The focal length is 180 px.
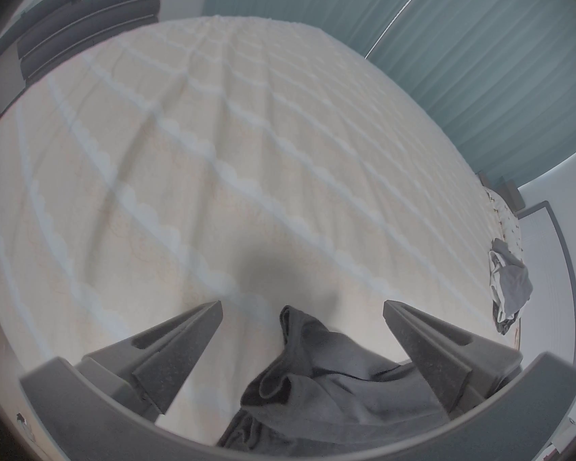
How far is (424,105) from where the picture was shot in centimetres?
86.4

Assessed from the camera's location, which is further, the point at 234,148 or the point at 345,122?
the point at 345,122

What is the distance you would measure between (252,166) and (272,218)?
55mm

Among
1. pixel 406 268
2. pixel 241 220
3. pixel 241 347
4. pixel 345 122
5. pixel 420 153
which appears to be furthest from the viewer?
pixel 420 153

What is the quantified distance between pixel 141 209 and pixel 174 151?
6.1cm

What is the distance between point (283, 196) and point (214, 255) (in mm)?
81

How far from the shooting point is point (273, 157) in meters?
0.175

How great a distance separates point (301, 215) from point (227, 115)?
141 millimetres

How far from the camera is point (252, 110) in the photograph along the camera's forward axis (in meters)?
0.186

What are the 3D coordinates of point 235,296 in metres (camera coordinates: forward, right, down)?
(0.126, -0.039, 0.049)

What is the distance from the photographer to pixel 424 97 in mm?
824

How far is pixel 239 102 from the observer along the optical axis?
0.183 m

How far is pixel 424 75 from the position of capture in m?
0.713

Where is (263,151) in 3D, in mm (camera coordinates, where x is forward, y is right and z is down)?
(173, -26, -82)

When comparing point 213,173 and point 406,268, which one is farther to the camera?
point 406,268

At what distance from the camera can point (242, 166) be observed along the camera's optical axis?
0.159 meters

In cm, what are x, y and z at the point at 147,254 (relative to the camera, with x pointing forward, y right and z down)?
(11.1, -10.3, 1.8)

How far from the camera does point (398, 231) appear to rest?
215mm

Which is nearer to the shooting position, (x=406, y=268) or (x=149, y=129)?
(x=149, y=129)

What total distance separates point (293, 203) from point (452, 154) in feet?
2.954

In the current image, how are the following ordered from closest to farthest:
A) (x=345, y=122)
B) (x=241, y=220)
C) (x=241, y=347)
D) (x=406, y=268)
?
1. (x=241, y=347)
2. (x=241, y=220)
3. (x=406, y=268)
4. (x=345, y=122)

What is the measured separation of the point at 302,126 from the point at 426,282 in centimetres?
28.2

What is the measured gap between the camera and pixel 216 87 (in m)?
0.176
